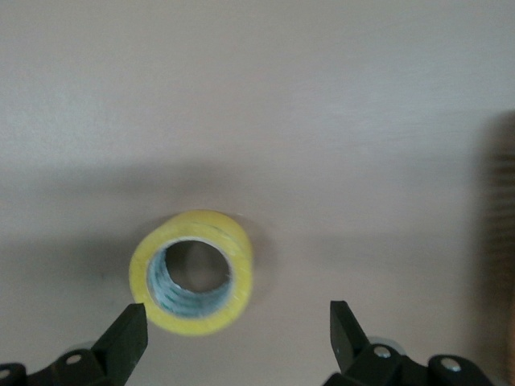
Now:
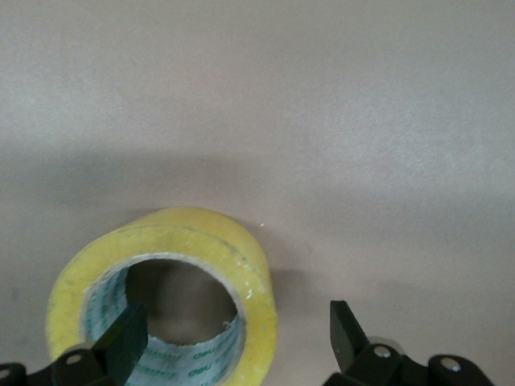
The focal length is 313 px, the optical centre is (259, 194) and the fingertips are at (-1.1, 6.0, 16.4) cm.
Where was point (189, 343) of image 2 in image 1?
[207, 291]
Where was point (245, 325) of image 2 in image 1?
[236, 281]
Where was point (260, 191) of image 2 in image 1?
[241, 190]
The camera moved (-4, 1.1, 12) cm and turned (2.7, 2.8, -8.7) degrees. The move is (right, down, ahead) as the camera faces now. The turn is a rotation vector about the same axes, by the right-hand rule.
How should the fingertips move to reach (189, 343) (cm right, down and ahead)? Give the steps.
In image 1: (207, 291)
Lens distortion: small
Without the rotation = (207, 291) rotated by (-2.7, -2.8, 8.7) degrees = (175, 298)
Parallax in y = 298 − 343 = -45 px
Pixels from centre = 298 − 194 = 104 px
Depth = (focal length × move down − pixels from centre × move ahead) / parallax = (313 × 1.1 − 104 × 12) / (-45) = (344.3 − 1248) / (-45) = -903.7 / (-45) = 20.1 cm
Right of the camera = (x − centre x) × depth / focal length = (189 − 259) × 20.1 / 313 = -4.5 cm
Down from the camera = (y − centre y) × depth / focal length = (343 − 194) × 20.1 / 313 = 9.6 cm
From the fingertips = (right, down, depth) − fingertips = (-4.5, 9.6, 20.1) − (-1.1, 6.0, 16.4) = (-3.4, 3.6, 3.7) cm
Between the fingers? no
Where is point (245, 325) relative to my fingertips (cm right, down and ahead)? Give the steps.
In image 1: (236, 281)
Lens distortion: small
Without the rotation = (236, 281) rotated by (-2.7, -2.8, 8.7) degrees = (206, 292)
Parallax in x = 206 − 245 = -39 px
Pixels from centre = 206 − 259 = -53 px
Depth = (focal length × move right − pixels from centre × move ahead) / parallax = (313 × (-4) − (-53) × 12) / (-39) = (-1252 − (-636)) / (-39) = -616 / (-39) = 15.8 cm
Right of the camera = (x − centre x) × depth / focal length = (245 − 259) × 15.8 / 313 = -0.7 cm
Down from the camera = (y − centre y) × depth / focal length = (325 − 194) × 15.8 / 313 = 6.6 cm
From the fingertips = (right, down, depth) − fingertips = (-0.7, 6.6, 15.8) − (-1.1, 6.0, 16.4) = (0.4, 0.6, -0.6) cm
Between the fingers? yes
